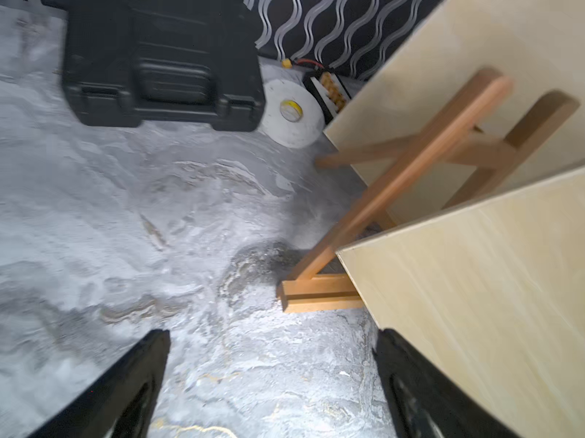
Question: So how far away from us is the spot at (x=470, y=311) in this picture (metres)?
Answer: 0.173 m

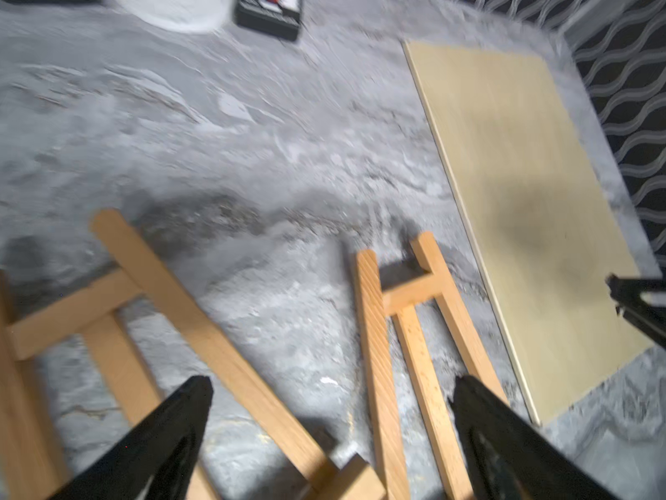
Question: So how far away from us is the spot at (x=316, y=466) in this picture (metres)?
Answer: 0.202 m

